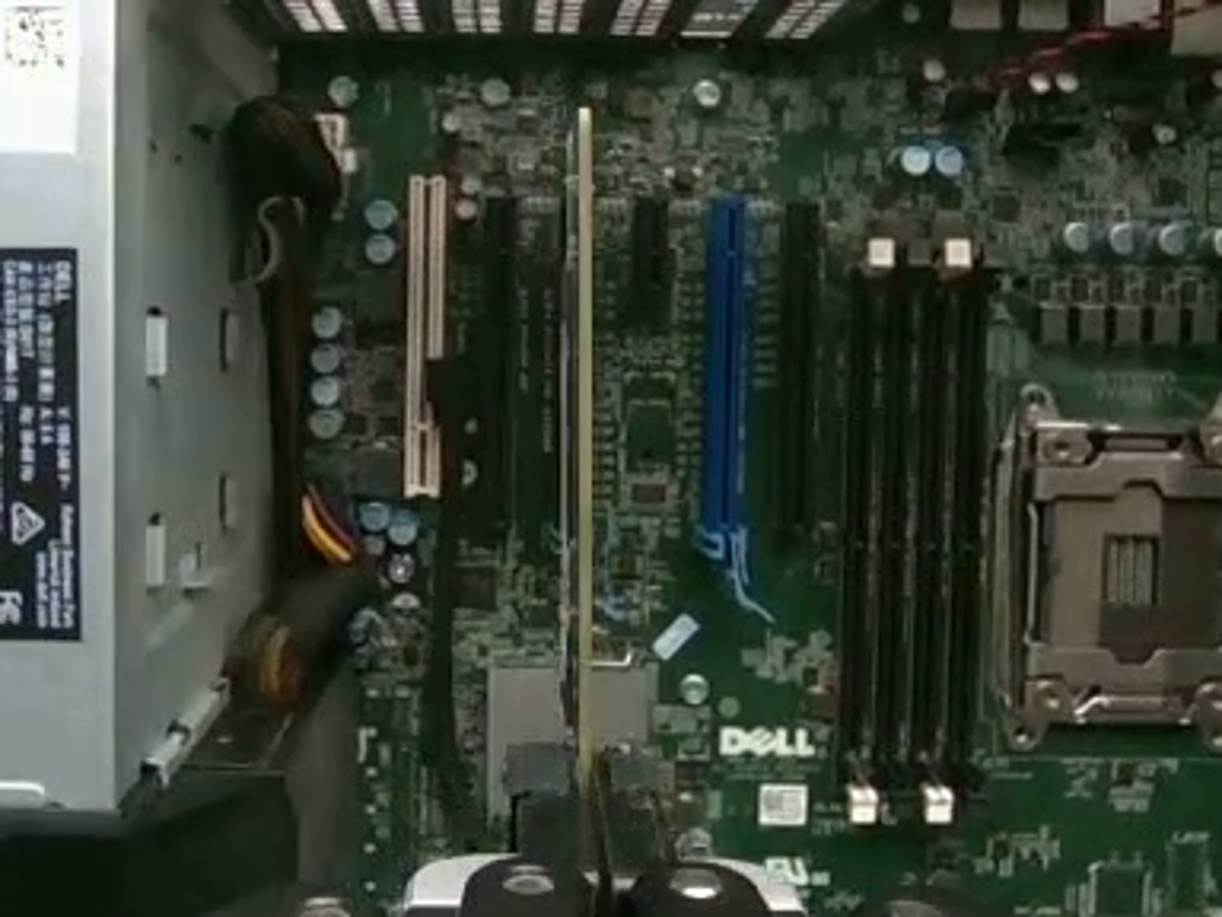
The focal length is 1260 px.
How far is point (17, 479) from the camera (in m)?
0.20
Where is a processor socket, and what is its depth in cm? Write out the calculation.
Pixel: (1128, 523)
Edge pixels: (1130, 722), (1135, 423)
Apparent size = sqrt((1135 - 1130)**2 + (722 - 423)**2) = 299 px
Physical size ~ 8.3 cm
Depth = focal length * physical size / apparent size = 1260 * 8.3 / 299 = 35.0 cm
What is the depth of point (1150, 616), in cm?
34.5
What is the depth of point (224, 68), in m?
0.28
